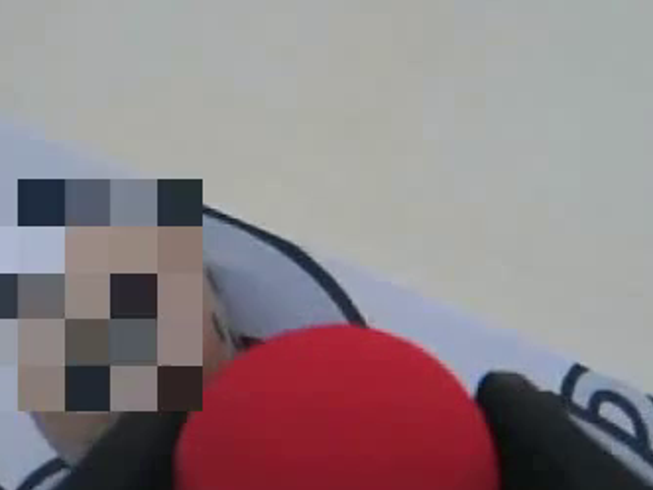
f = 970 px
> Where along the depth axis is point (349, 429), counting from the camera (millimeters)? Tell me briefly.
The distance between the lens and point (349, 429) is 104 millimetres.
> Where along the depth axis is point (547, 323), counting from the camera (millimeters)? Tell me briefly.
The distance between the lens and point (547, 323) is 161 millimetres.
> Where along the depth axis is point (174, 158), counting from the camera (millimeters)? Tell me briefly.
The distance between the lens and point (174, 158) is 181 millimetres.
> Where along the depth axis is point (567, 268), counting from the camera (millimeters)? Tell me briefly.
The distance between the lens and point (567, 268) is 164 millimetres.
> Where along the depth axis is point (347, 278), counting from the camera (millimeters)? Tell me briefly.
The distance between the lens and point (347, 278) is 169 millimetres.
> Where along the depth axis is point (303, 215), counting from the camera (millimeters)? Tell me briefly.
The distance between the lens and point (303, 215) is 174 millimetres.
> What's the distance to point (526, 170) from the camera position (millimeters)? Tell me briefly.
Point (526, 170) sits 171 millimetres from the camera.
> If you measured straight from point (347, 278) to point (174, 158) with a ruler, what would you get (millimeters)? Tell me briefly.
Measured in 3D, the distance from point (347, 278) to point (174, 158) is 41 millimetres.
